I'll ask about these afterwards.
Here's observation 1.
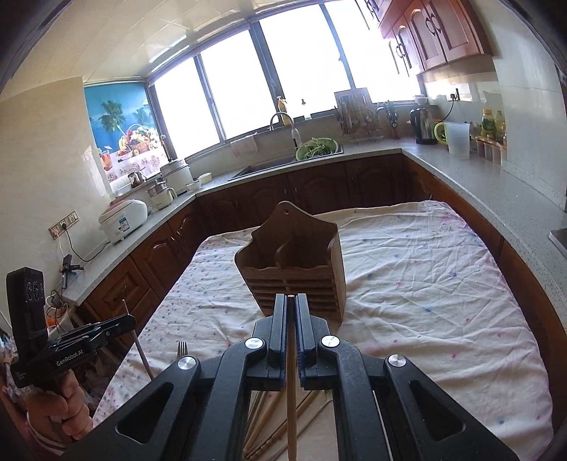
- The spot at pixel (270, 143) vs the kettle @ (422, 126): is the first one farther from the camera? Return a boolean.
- True
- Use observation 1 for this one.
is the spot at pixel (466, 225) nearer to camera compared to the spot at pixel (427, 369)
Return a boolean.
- False
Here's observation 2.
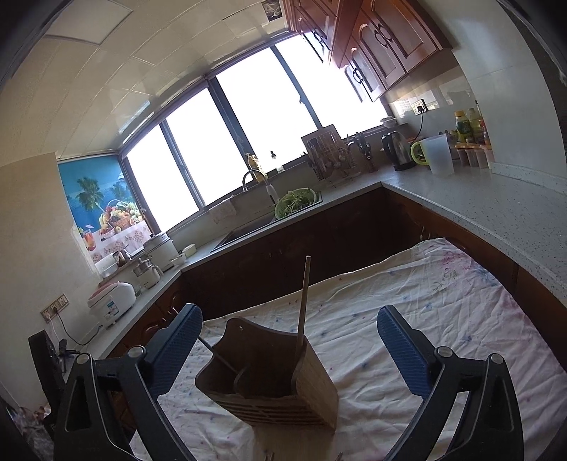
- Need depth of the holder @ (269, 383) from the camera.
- ~0.22 m
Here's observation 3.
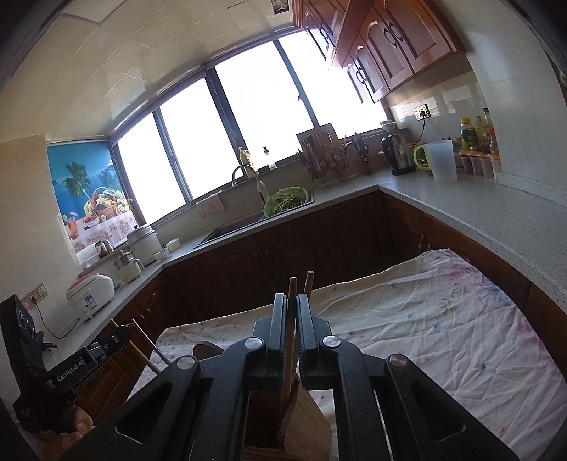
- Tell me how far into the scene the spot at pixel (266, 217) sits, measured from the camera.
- ~1.36 m
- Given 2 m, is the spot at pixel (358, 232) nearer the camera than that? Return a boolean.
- True
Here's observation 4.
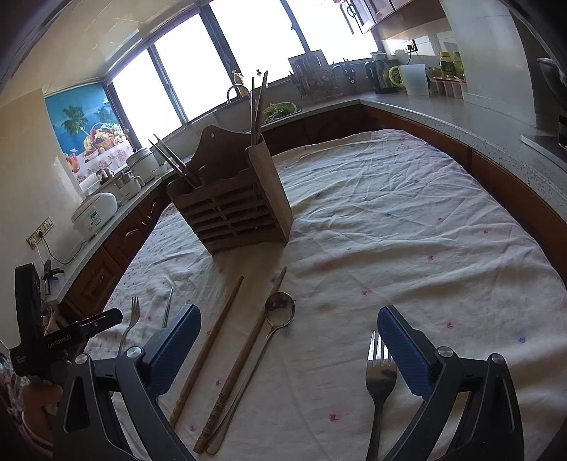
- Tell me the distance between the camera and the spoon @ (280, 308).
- ~0.22 m
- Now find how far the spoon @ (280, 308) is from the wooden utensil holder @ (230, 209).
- ~0.15 m
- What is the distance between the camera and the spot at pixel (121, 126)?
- ~1.61 m
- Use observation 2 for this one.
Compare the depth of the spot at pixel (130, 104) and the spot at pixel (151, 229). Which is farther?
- The spot at pixel (151, 229)
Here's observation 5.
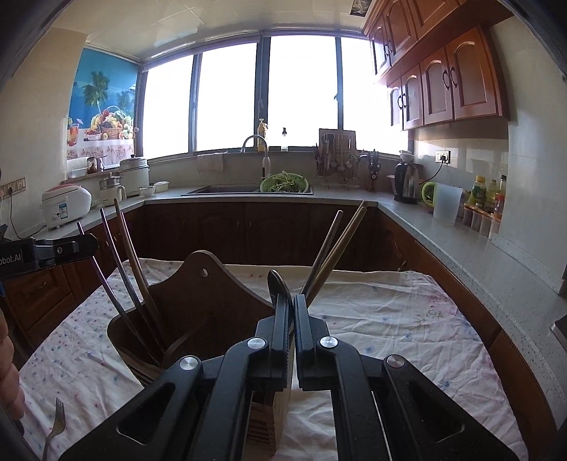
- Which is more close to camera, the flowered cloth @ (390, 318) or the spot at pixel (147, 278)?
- The flowered cloth @ (390, 318)
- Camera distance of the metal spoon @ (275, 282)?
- ~0.13 m
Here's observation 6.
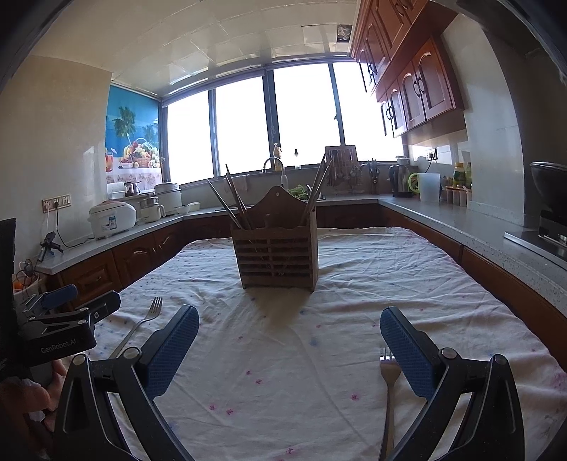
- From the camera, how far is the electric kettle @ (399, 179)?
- ~1.30 m
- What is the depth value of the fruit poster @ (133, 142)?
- ~1.64 m
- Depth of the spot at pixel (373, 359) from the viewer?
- ~0.20 m
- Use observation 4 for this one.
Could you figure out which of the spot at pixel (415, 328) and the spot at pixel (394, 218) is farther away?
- The spot at pixel (394, 218)
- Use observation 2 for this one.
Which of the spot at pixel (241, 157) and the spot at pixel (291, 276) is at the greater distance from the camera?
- The spot at pixel (241, 157)
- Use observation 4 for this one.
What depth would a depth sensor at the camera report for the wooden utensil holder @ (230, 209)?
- ~0.29 m
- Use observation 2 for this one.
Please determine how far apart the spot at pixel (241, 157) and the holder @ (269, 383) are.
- ~1.91 m
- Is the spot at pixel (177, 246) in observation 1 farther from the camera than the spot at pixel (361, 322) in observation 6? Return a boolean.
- True
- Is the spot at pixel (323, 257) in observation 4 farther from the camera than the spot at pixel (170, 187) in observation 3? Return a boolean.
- False
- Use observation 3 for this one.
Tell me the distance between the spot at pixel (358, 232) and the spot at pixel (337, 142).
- ~0.65 m
